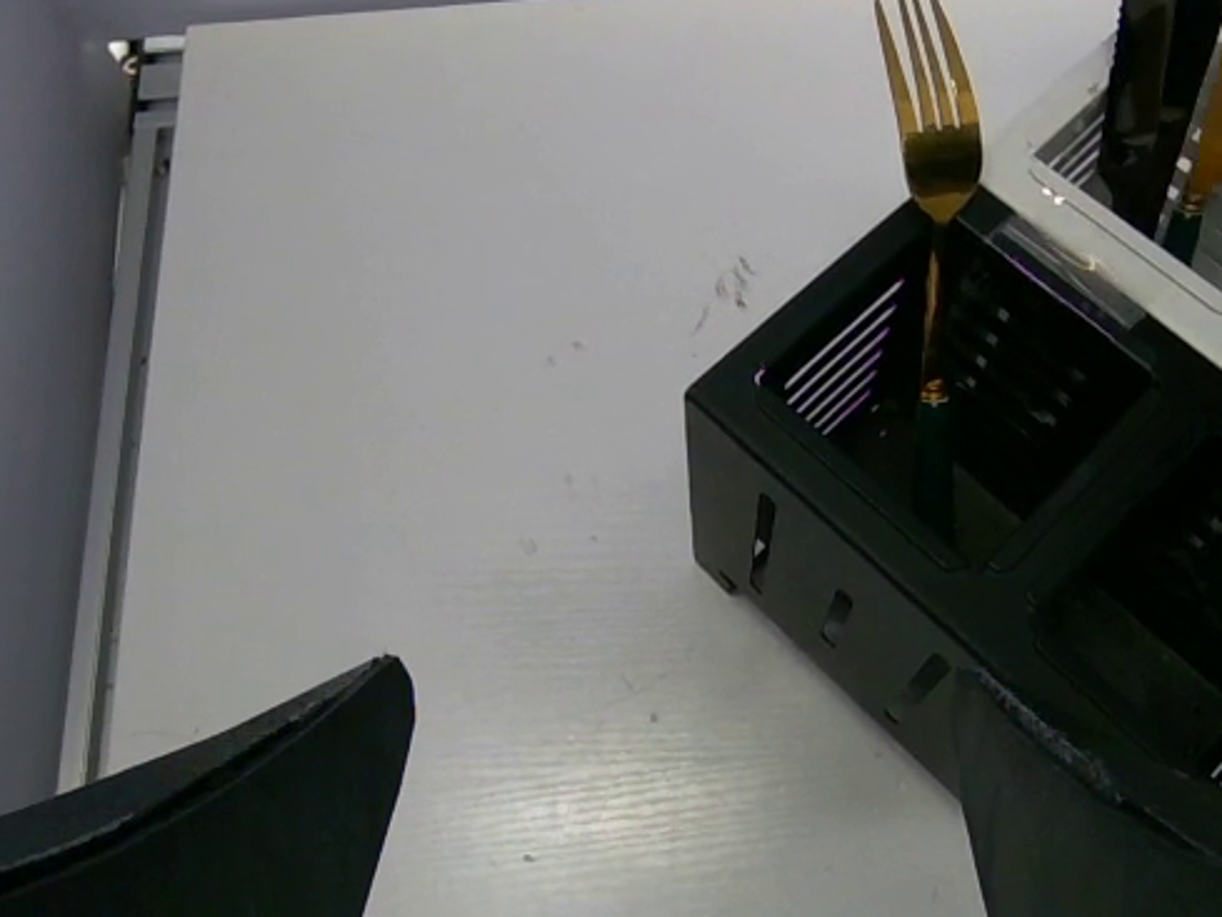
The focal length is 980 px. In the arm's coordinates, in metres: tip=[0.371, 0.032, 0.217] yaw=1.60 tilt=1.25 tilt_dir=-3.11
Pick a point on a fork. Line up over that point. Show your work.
Fork: pixel (938, 118)
Going straight down, the gripper lands at: (708, 835)
Error right in the picture ≈ 0.062 m
Error up in the picture ≈ 0.164 m
Picture right, in the arm's axes = (cos(yaw), sin(yaw)) = (cos(1.60), sin(1.60)) = (-0.029, 1.000)
Picture up, in the arm's axes = (-sin(yaw), cos(yaw)) = (-1.000, -0.029)
Move = error right · picture right + error up · picture up = 0.062 · (-0.029, 1.000) + 0.164 · (-1.000, -0.029) = (-0.166, 0.057) m
New position = tip + move = (0.371, 0.032) + (-0.166, 0.057) = (0.205, 0.089) m
Length of the move = √((-0.166)² + 0.057²) = 0.176 m
Lined up to begin with (within 0.02 m)? 0.176 ≥ 0.02, so no
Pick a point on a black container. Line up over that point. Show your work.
Black container: pixel (1145, 568)
Going straight down, the gripper lands at: (708, 835)
Error right in the picture ≈ 0.143 m
Error up in the picture ≈ 0.079 m
Picture right, in the arm's axes = (cos(yaw), sin(yaw)) = (cos(1.60), sin(1.60)) = (-0.029, 1.000)
Picture up, in the arm's axes = (-sin(yaw), cos(yaw)) = (-1.000, -0.029)
Move = error right · picture right + error up · picture up = 0.143 · (-0.029, 1.000) + 0.079 · (-1.000, -0.029) = (-0.083, 0.141) m
New position = tip + move = (0.371, 0.032) + (-0.083, 0.141) = (0.288, 0.173) m
Length of the move = √((-0.083)² + 0.141²) = 0.164 m
Lined up to begin with (within 0.02 m)? 0.164 ≥ 0.02, so no
